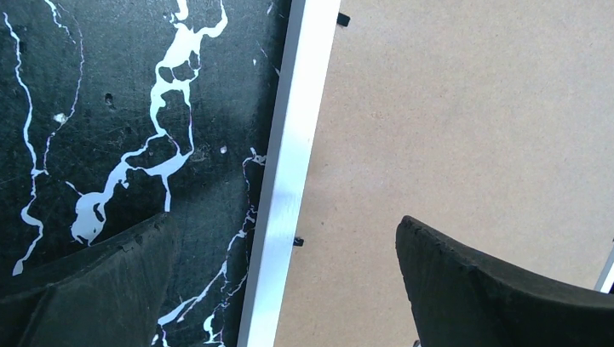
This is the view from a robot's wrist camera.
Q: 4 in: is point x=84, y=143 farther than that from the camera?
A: yes
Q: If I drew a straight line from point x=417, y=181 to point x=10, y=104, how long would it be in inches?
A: 7.4 in
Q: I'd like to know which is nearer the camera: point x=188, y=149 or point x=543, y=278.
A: point x=543, y=278
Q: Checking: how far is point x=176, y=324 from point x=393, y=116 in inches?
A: 5.8 in
